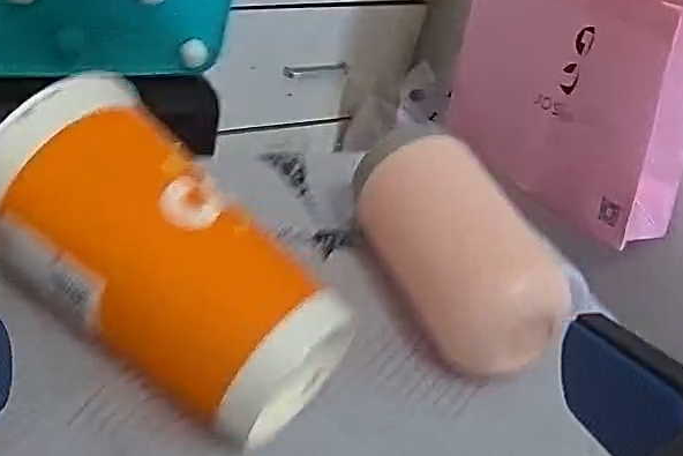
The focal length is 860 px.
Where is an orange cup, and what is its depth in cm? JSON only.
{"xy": [109, 216], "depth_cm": 28.6}
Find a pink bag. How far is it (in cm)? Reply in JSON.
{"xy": [577, 81], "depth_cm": 88.2}
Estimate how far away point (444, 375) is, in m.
0.341
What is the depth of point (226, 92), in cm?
113.7
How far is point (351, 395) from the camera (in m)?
0.321
